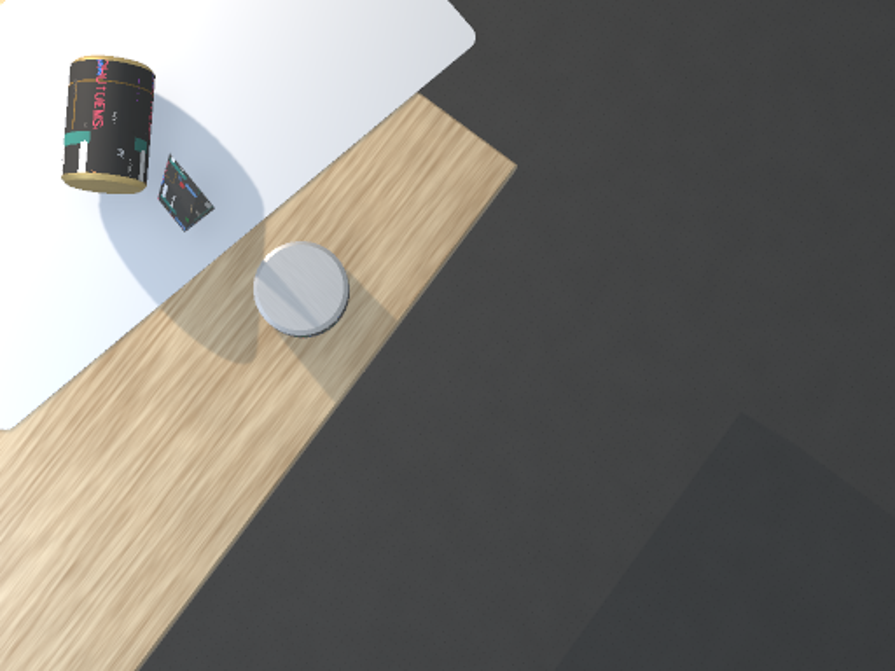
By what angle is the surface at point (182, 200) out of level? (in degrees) 69 degrees
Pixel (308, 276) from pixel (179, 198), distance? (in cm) 13.4 cm
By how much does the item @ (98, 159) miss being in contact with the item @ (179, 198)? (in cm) 1.2 cm
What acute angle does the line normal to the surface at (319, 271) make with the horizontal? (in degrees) 90 degrees
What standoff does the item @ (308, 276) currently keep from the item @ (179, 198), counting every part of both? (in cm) 7.0 cm
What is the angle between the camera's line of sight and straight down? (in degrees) 5 degrees
